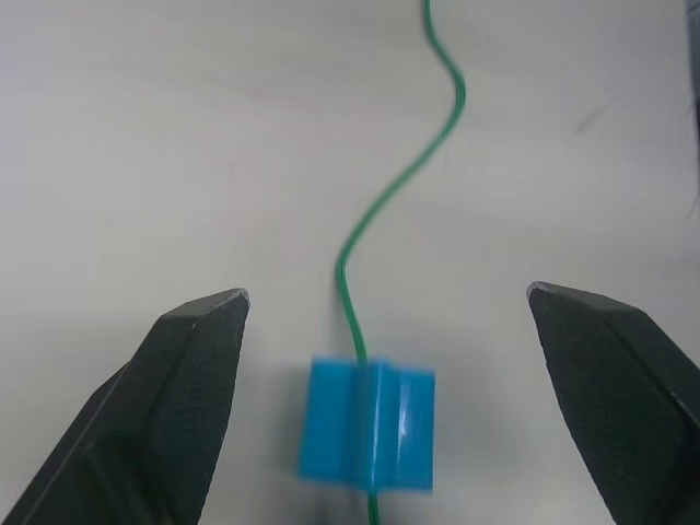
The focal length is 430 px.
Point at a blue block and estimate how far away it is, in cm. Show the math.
Pixel: (368, 431)
Edge pixels: (365, 490), (370, 362)
Size in pixels = sqrt((370 - 365)^2 + (490 - 362)^2) = 128 px
True size ≈ 2.7 cm
Distance = focal length * true size / size in pixels = 430 * 2.7 / 128 = 9.1 cm
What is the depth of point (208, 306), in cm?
8.3
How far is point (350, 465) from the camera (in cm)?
9.2
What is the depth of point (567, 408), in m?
0.08
